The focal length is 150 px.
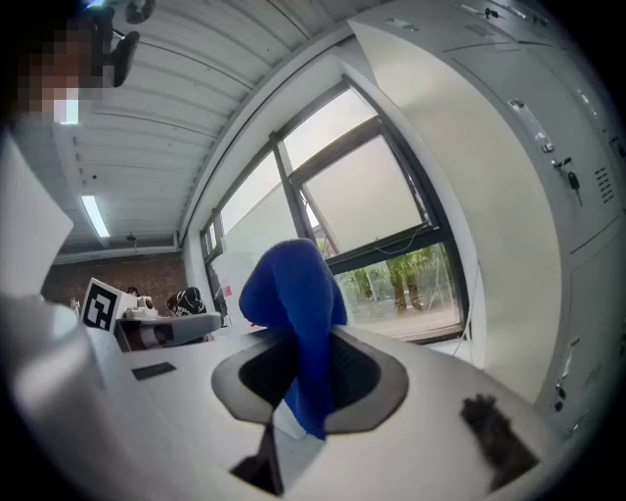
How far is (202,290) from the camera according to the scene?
2.31 meters

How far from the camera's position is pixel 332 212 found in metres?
1.16

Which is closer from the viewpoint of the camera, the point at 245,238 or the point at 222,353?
the point at 222,353

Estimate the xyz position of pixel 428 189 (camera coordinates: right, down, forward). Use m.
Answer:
(0.633, -0.347, 0.670)

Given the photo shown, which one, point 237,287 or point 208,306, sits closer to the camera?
point 237,287

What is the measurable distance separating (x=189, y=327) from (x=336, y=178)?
1224 millimetres

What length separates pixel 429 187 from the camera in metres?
0.66

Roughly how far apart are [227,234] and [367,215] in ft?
6.38

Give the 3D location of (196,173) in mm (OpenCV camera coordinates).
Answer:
(-1689, -1104, 1616)

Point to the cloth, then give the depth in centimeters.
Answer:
(292,293), 9.4 centimeters

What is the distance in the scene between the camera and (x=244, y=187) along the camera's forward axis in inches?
67.50

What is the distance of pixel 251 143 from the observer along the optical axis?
1348 millimetres

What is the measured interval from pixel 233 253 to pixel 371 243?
835 millimetres

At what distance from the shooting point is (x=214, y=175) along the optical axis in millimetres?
1550

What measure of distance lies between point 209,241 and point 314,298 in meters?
3.09

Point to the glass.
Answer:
(377, 201)

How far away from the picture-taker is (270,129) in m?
1.27

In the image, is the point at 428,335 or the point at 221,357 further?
the point at 428,335

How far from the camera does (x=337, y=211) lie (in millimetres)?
1138
